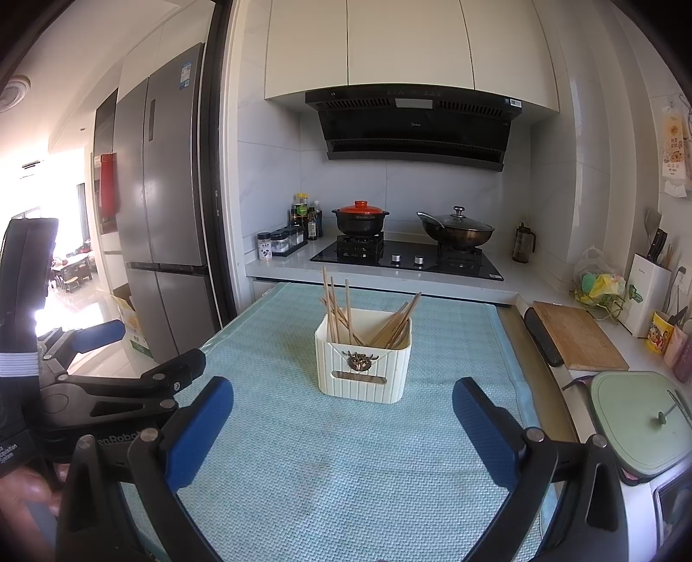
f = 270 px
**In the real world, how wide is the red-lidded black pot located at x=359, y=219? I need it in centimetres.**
Roughly 20.1 cm.

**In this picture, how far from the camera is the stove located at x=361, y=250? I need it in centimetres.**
Roughly 110.8 cm.

